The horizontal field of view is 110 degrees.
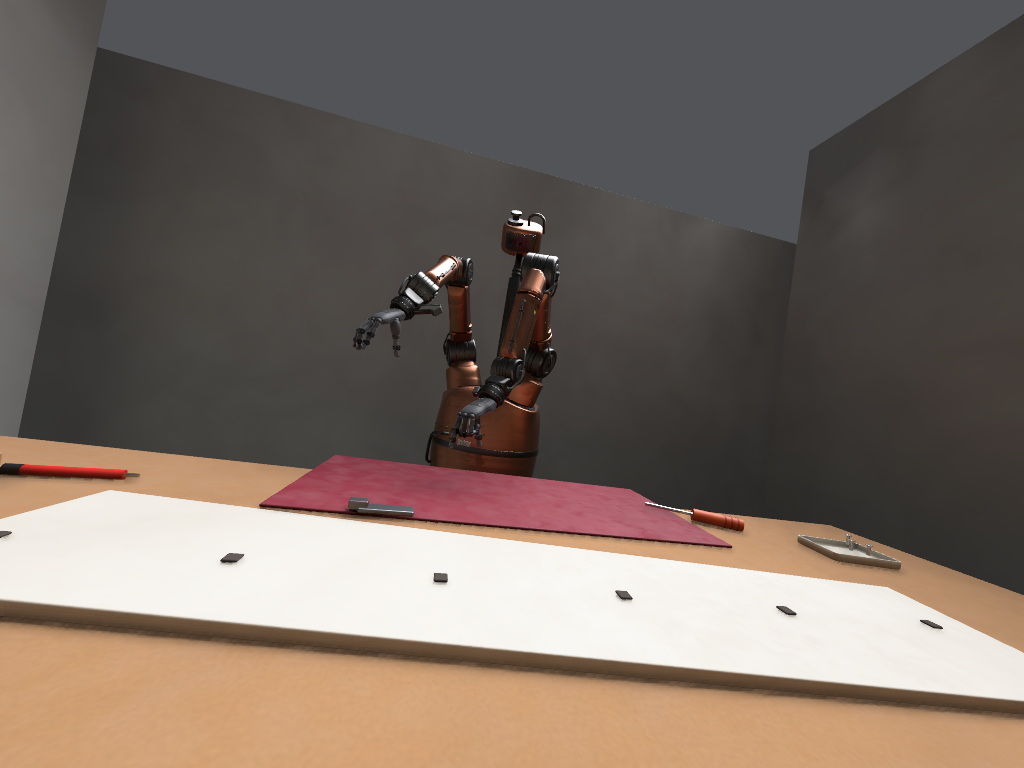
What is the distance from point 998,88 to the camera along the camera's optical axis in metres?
1.329

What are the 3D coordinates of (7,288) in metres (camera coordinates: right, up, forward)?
(-1.762, 0.333, 1.258)

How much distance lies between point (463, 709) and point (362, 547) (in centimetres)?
24.7

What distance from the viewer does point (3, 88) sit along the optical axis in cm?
116.2

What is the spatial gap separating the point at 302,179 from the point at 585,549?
6.791 feet

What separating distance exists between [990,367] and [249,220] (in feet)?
9.906

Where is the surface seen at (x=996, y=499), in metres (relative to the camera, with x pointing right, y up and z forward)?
(1.582, -0.377, 1.176)

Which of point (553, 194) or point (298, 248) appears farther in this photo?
point (553, 194)

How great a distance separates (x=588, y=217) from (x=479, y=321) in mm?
868

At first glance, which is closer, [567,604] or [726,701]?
[726,701]

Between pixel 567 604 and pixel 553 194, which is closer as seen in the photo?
pixel 567 604

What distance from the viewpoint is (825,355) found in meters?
1.782

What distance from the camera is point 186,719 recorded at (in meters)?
0.226

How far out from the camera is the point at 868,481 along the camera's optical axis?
60.03 inches

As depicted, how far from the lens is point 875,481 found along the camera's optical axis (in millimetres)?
1501

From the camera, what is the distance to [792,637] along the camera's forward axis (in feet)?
1.328

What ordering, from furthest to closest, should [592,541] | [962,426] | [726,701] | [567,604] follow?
[962,426] > [592,541] > [567,604] > [726,701]

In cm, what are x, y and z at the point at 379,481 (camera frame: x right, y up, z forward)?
(-28.5, -21.0, 77.4)

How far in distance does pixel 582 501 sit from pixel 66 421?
7.344ft

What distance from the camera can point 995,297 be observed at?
1.251 m

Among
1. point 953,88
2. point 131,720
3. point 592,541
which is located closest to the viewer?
point 131,720

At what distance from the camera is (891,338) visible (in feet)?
5.009

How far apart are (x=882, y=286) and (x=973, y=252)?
279mm
